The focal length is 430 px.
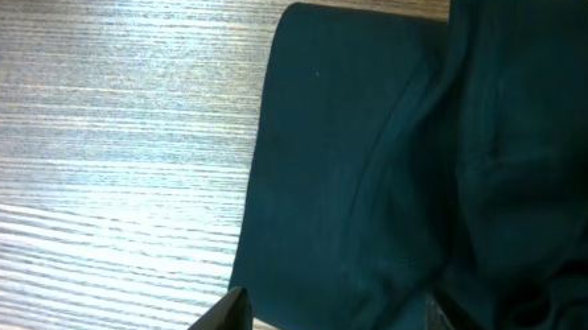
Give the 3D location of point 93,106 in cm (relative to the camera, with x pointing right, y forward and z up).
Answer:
(-9.1, 20.6, 2.7)

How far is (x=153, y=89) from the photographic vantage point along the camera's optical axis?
7.85 inches

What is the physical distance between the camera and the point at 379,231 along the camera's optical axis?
19.2cm

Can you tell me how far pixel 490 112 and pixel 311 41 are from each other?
8.1cm

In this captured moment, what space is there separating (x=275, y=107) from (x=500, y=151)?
9.9 centimetres

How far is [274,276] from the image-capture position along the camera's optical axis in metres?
0.213

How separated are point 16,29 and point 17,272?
0.128m

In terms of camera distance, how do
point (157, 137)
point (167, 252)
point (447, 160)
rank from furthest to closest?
point (167, 252) > point (157, 137) > point (447, 160)

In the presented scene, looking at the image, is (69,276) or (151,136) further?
(69,276)

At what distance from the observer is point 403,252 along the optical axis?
19.1cm

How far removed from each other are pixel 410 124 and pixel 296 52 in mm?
57

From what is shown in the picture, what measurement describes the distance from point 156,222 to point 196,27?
9.9 centimetres

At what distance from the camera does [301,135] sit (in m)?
0.192

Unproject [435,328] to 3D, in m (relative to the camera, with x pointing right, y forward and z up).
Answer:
(0.027, 0.081, -0.032)

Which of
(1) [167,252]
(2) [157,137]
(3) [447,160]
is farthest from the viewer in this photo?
(1) [167,252]

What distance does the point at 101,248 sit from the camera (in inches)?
9.20

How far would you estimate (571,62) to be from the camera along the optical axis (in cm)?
16.2

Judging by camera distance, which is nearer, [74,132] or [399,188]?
[399,188]

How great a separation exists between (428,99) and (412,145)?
0.068 ft

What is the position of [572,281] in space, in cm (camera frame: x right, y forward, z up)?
(12.7, 18.2, -5.4)

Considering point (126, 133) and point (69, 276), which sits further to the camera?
point (69, 276)

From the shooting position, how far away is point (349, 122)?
0.604ft

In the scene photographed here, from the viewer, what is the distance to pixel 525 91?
0.546 feet
